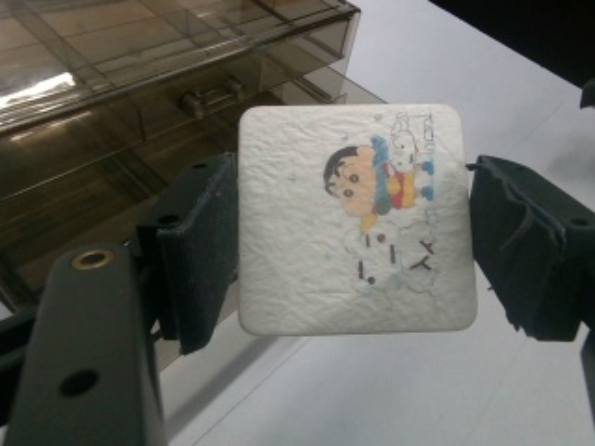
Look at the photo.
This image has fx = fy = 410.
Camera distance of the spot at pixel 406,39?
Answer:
Its depth is about 46.3 cm.
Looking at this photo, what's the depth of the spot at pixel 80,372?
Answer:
Approximately 5.5 cm.
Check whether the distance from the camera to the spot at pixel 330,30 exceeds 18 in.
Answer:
no
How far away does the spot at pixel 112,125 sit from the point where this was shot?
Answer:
Its depth is about 17.5 cm.
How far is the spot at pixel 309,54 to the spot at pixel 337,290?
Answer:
roughly 18.3 cm
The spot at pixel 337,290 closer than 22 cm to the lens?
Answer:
yes
